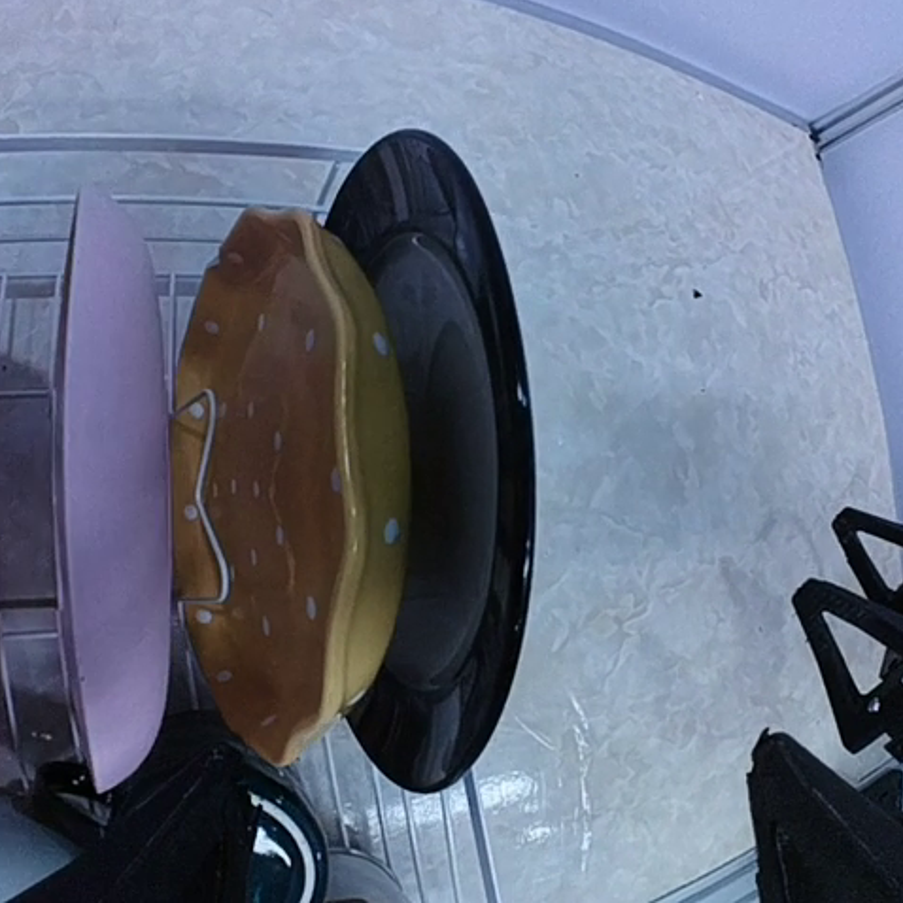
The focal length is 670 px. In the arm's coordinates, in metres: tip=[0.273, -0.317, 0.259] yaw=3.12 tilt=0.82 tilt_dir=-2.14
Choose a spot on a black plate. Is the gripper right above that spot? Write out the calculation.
Black plate: pixel (408, 212)
Where the gripper would land: (346, 705)
Gap right in the image ~ 0.011 m
Gap up in the image ~ 0.137 m
Image right, in the arm's axes = (cos(yaw), sin(yaw)) = (cos(3.12), sin(3.12)) = (-1.000, 0.022)
Image up, in the arm's axes = (-sin(yaw), cos(yaw)) = (-0.022, -1.000)
Move = gap right * image right + gap up * image up = 0.011 * (-1.000, 0.022) + 0.137 * (-0.022, -1.000) = (-0.014, -0.137) m
Target = tip + move = (0.273, -0.317) + (-0.014, -0.137) = (0.259, -0.454) m
Distance to move = sqrt((-0.014)**2 + (-0.137)**2) = 0.138 m
Lined up (within 0.02 m)? 0.138 >= 0.02, so no
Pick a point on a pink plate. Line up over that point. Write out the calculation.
Pink plate: pixel (112, 401)
Where the gripper would land: (346, 705)
Gap right in the image ~ -0.061 m
Gap up in the image ~ 0.069 m
Image right, in the arm's axes = (cos(yaw), sin(yaw)) = (cos(3.12), sin(3.12)) = (-1.000, 0.022)
Image up, in the arm's axes = (-sin(yaw), cos(yaw)) = (-0.022, -1.000)
Move = gap right * image right + gap up * image up = -0.061 * (-1.000, 0.022) + 0.069 * (-0.022, -1.000) = (0.059, -0.070) m
Target = tip + move = (0.273, -0.317) + (0.059, -0.070) = (0.332, -0.387) m
Distance to move = sqrt(0.059**2 + (-0.070)**2) = 0.092 m
Lined up already (within 0.02 m)? 0.092 >= 0.02, so no
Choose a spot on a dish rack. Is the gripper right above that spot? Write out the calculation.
Dish rack: pixel (10, 186)
Where the gripper would land: (346, 705)
Gap right in the image ~ -0.162 m
Gap up in the image ~ 0.238 m
Image right, in the arm's axes = (cos(yaw), sin(yaw)) = (cos(3.12), sin(3.12)) = (-1.000, 0.022)
Image up, in the arm's axes = (-sin(yaw), cos(yaw)) = (-0.022, -1.000)
Move = gap right * image right + gap up * image up = -0.162 * (-1.000, 0.022) + 0.238 * (-0.022, -1.000) = (0.157, -0.242) m
Target = tip + move = (0.273, -0.317) + (0.157, -0.242) = (0.430, -0.559) m
Distance to move = sqrt(0.157**2 + (-0.242)**2) = 0.288 m
Lined up (within 0.02 m)? 0.288 >= 0.02, so no
